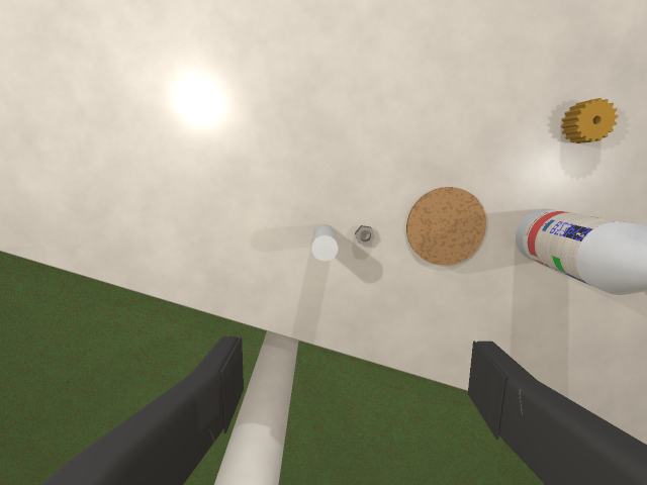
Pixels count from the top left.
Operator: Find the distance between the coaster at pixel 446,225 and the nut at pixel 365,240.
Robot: The distance separating the coaster at pixel 446,225 and the nut at pixel 365,240 is roughly 91 millimeters.
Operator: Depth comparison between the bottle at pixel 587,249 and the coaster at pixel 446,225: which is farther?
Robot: In this photo, of the bottle at pixel 587,249 and the coaster at pixel 446,225, the more distant one is the coaster.
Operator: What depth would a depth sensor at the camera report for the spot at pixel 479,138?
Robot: Along the camera's viewing axis, the spot at pixel 479,138 is 364 millimeters out.
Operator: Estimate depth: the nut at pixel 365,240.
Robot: The nut at pixel 365,240 lies at roughly 381 millimeters from the camera.
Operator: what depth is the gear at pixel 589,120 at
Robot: The gear at pixel 589,120 has a depth from the camera of 339 millimeters.
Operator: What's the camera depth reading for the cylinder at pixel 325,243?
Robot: The range from the camera to the cylinder at pixel 325,243 is 318 millimeters.
